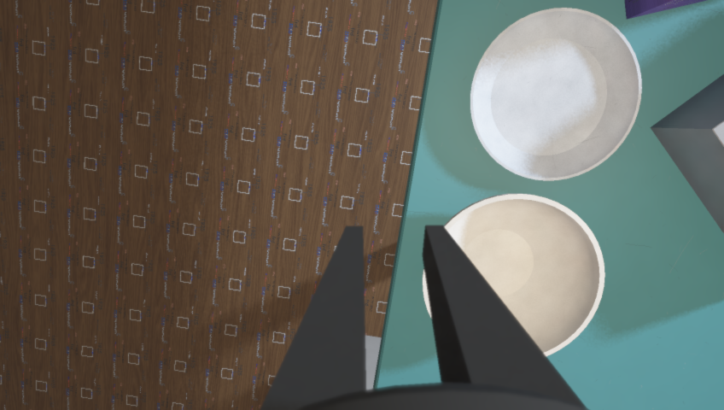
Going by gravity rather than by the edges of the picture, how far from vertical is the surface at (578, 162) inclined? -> 52°
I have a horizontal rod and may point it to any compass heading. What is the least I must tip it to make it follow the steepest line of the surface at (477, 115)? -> 41°
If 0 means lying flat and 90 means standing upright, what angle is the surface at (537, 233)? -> 36°
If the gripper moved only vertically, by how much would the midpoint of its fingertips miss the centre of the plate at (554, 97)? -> 148 millimetres
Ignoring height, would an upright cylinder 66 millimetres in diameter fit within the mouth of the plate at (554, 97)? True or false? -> true
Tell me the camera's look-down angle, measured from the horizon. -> 79°
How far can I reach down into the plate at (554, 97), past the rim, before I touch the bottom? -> 14 millimetres
